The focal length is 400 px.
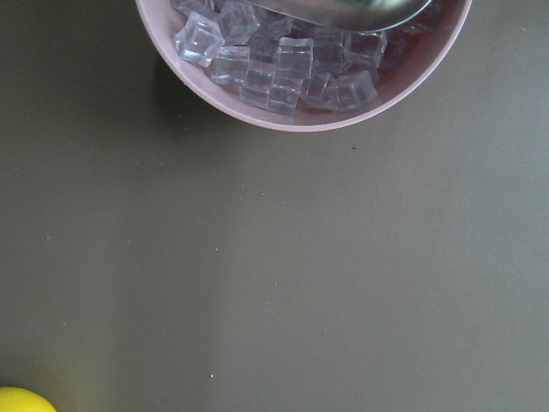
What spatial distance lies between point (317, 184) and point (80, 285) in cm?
22.6

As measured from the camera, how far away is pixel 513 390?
0.354 meters

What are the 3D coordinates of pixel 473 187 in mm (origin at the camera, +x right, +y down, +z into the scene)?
(167, -15, 335)

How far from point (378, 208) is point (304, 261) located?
7.8cm

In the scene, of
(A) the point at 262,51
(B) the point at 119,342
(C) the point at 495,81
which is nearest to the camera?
(A) the point at 262,51

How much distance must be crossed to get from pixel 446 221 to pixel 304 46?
18.9 centimetres

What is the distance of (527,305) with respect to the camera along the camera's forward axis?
0.346 metres

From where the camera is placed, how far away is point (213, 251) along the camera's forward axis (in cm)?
34.4

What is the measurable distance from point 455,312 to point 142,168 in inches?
11.73

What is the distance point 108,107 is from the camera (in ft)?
1.087

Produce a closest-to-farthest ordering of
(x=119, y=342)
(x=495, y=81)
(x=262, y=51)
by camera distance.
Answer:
(x=262, y=51) < (x=495, y=81) < (x=119, y=342)

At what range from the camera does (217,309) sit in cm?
35.0

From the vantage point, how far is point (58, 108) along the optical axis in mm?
332

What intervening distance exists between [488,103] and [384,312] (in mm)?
197

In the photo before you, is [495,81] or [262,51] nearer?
[262,51]

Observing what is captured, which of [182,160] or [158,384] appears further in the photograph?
[158,384]

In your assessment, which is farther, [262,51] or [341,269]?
[341,269]

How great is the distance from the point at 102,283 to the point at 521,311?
0.369m

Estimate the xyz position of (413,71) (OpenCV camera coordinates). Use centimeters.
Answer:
(8.5, -8.2, 24.5)

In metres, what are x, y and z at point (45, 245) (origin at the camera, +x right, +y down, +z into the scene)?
(-0.201, 0.035, 0.345)

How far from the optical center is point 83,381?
35.9cm

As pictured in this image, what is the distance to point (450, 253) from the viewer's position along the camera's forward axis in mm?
342

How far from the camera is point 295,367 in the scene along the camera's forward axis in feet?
1.164
